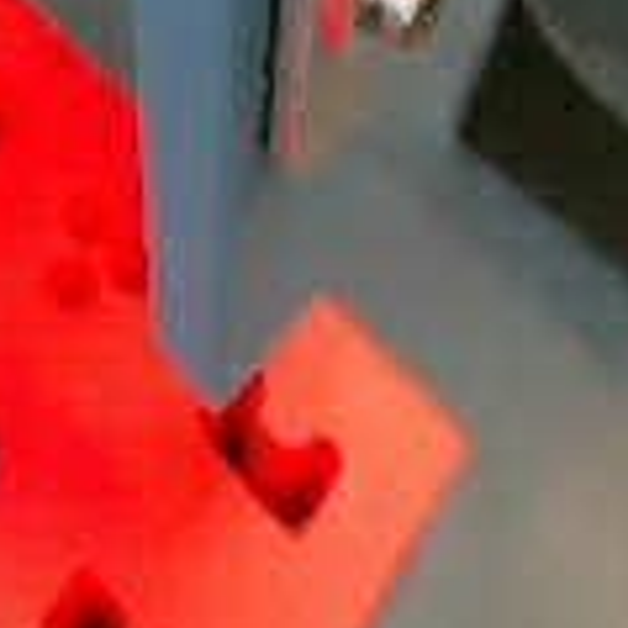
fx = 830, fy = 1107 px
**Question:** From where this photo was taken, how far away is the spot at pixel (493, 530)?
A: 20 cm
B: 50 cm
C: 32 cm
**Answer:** C

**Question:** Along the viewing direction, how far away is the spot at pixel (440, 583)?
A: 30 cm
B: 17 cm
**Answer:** A

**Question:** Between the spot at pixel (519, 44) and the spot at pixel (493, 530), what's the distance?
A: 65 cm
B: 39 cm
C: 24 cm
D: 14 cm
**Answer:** D

